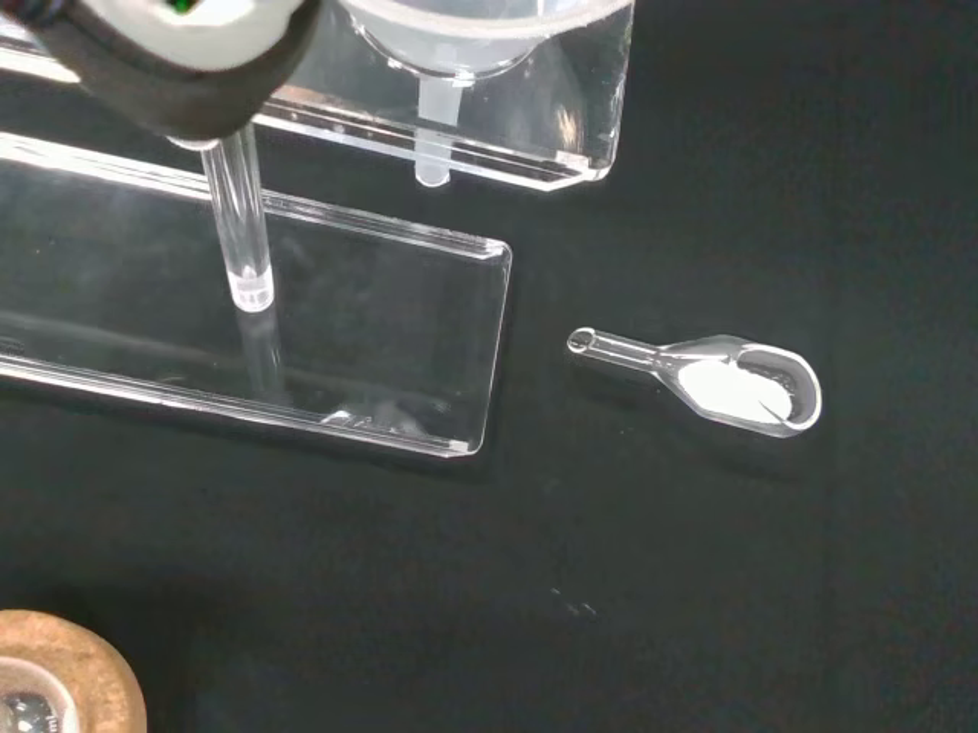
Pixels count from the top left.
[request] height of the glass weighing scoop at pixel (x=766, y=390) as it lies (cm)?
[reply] 2.0 cm
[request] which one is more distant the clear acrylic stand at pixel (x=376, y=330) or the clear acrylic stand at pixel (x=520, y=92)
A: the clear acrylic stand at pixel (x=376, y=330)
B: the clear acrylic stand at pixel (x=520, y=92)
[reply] A
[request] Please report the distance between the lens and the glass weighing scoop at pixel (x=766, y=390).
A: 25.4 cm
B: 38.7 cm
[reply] B
